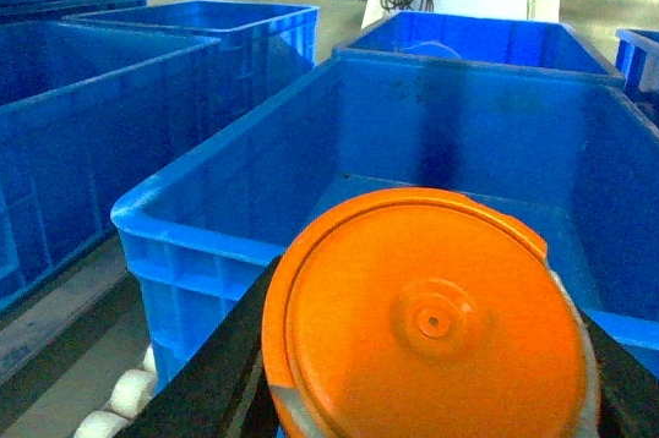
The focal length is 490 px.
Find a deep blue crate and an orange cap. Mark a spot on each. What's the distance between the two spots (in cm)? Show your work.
Deep blue crate: pixel (546, 49), depth ≈ 96.0 cm
Orange cap: pixel (419, 318), depth ≈ 6.4 cm
Difference across the image ≈ 46.1 cm
Depth difference = 96.0 - 6.4 = 89.6 cm
Total distance = √(difference across the image² + depth difference²) = √(46.1² + 89.6²) = 100.8 cm
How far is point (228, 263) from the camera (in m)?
0.231
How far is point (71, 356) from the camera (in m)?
0.380
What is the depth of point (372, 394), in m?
0.061
